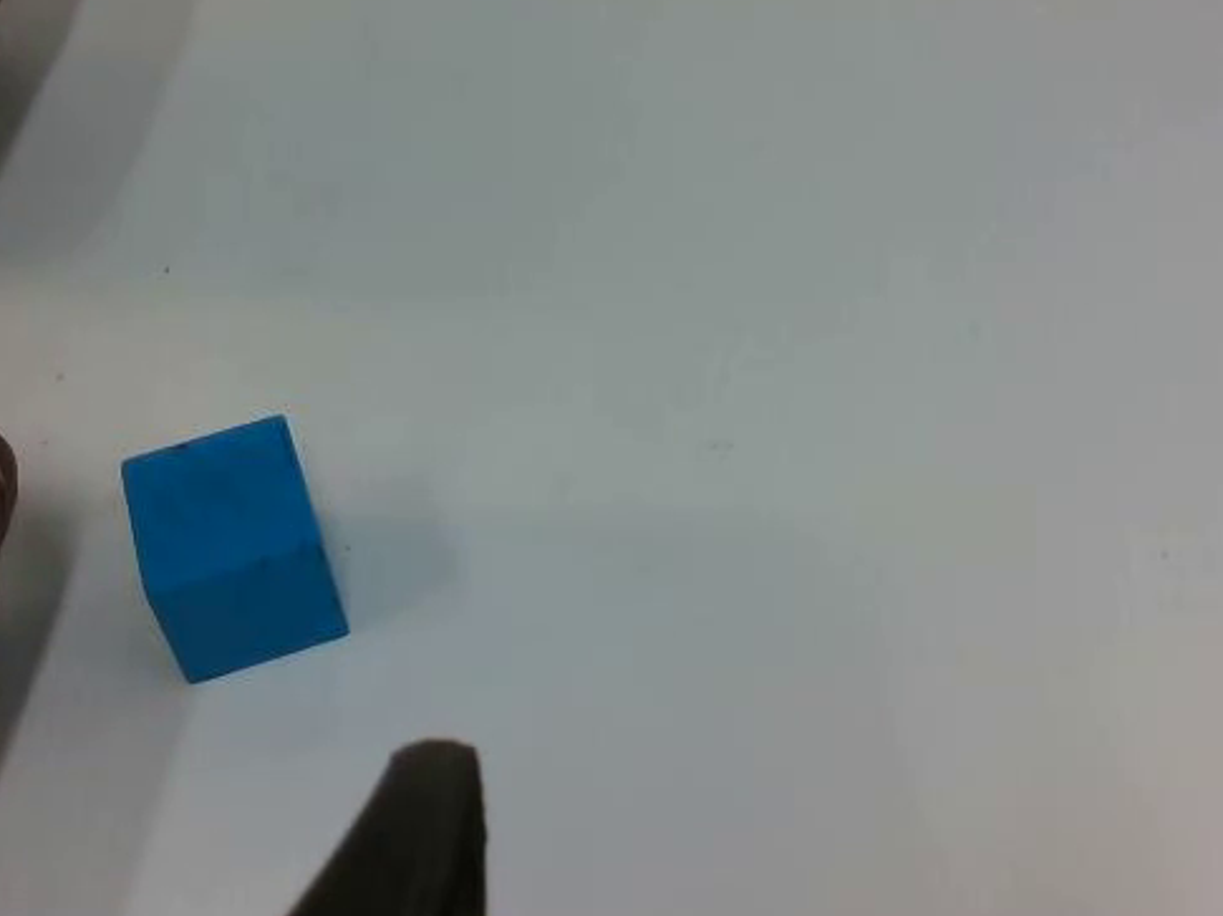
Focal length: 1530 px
What's the grasp width for the blue cube @ (230, 548)?
4.9 centimeters.
